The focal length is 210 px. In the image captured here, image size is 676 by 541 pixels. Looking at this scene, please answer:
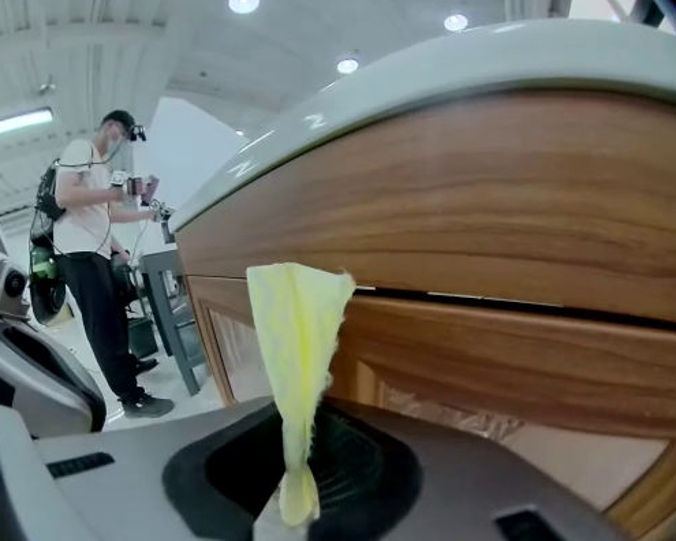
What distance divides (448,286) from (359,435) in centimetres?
6.7

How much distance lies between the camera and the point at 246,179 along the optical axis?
0.443 ft

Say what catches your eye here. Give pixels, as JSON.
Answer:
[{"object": "person", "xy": [96, 261]}, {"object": "cloth", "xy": [297, 328]}, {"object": "wood band", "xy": [522, 200]}]

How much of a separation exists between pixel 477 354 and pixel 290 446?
96 millimetres

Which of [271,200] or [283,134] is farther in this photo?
[271,200]

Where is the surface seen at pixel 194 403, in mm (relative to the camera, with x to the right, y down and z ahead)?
(-686, 652, 729)

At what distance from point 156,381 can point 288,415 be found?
1.483 metres

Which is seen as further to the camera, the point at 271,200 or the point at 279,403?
the point at 271,200

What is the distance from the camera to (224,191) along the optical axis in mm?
156

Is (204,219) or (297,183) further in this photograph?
(204,219)

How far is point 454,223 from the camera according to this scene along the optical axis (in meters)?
0.074

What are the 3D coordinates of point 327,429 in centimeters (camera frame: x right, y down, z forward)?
(-0.2, 7.2, 7.8)

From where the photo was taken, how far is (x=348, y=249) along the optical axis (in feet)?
0.335

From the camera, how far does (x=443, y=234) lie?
7.7 centimetres

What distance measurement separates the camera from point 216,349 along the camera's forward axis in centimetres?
27.7

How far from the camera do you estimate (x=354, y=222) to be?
97 millimetres

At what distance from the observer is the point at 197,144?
2859 millimetres

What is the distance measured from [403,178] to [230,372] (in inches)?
13.14
